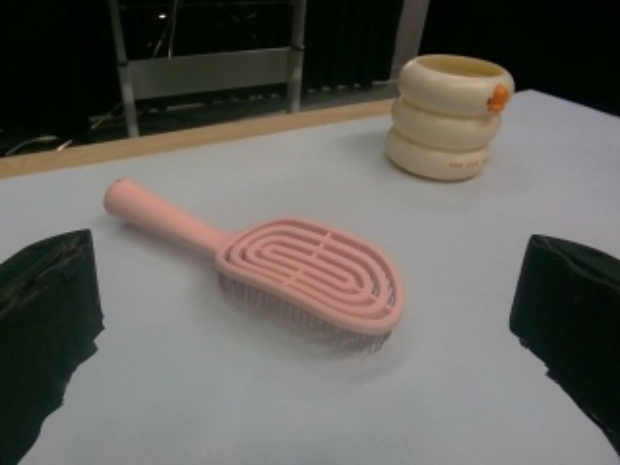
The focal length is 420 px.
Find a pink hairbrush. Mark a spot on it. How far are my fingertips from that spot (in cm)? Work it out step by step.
Where the fingertips would meet: pixel (301, 260), depth ≈ 11.4 cm
Pink hairbrush: pixel (295, 266), depth ≈ 25.2 cm
Forward = object depth - fingertip depth = 25.2 - 11.4 = 13.8 cm
Right of the fingertips ≈ 0.8 cm
Down from the fingertips ≈ 1.3 cm
Total distance = √(forward² + right² + down²) = √(13.8² + 0.8² + 1.3²) = 13.9 cm
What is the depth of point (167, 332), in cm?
25.1
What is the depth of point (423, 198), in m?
0.39
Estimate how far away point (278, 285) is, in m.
0.23
